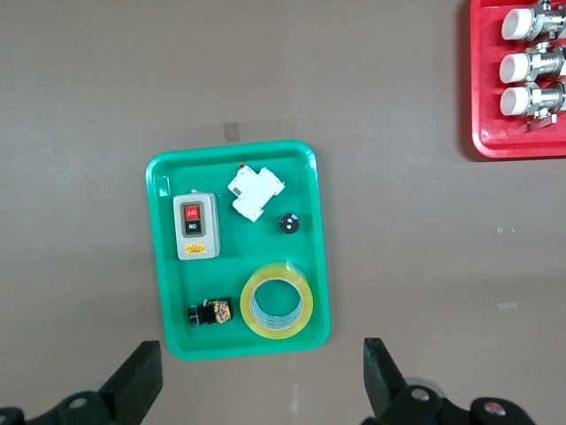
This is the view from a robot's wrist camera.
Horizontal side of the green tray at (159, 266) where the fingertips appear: right
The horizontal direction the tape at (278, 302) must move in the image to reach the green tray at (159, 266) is left.
